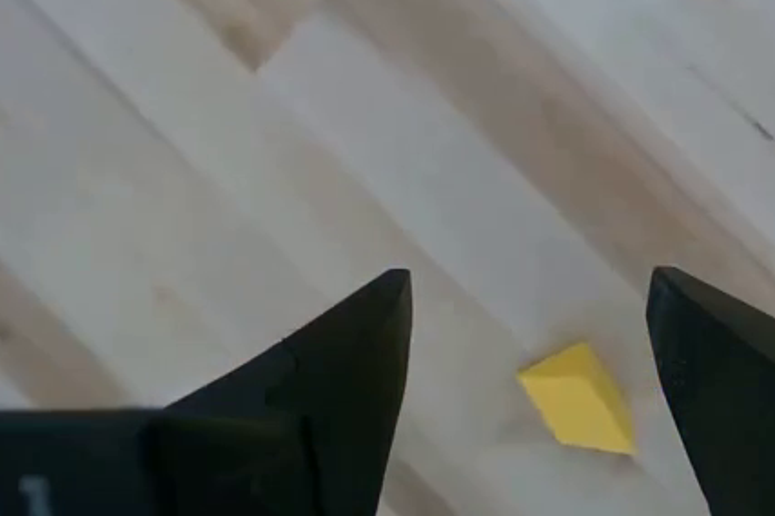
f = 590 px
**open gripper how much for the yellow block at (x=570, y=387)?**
2.8 cm

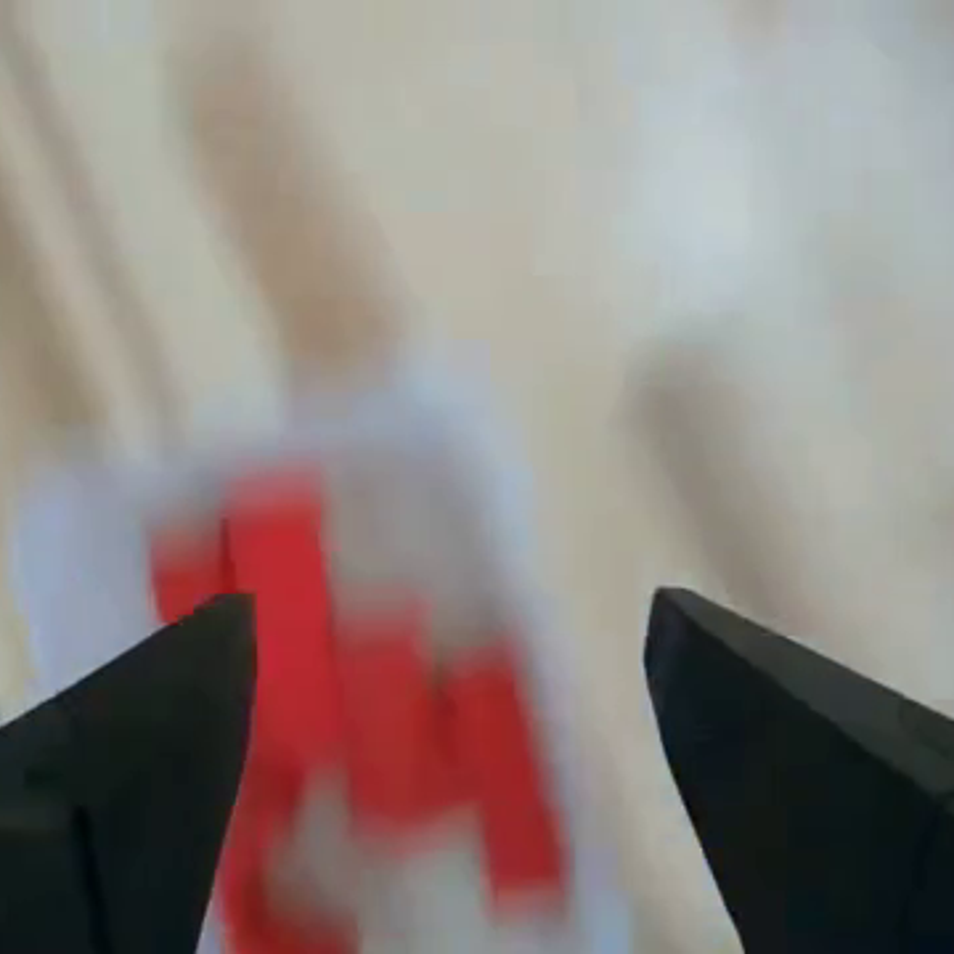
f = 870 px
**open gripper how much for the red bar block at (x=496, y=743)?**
2.3 cm

